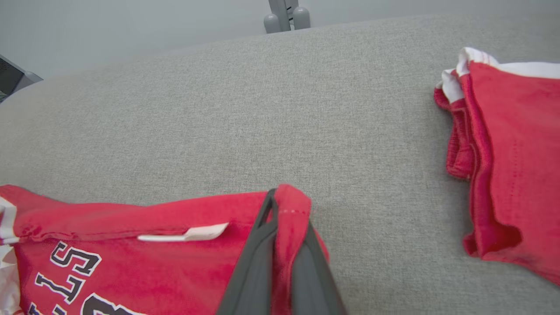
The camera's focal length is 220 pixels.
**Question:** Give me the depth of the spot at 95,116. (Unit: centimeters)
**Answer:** approx. 29.5 cm

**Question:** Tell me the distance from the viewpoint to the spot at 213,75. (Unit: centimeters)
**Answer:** approx. 28.0 cm

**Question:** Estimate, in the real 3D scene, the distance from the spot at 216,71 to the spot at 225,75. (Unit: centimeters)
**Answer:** approx. 2.0 cm

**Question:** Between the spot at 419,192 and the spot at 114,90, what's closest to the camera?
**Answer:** the spot at 419,192

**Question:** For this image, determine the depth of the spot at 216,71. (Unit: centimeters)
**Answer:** approx. 28.4 cm

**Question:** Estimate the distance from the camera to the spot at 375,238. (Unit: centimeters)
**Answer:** approx. 15.7 cm

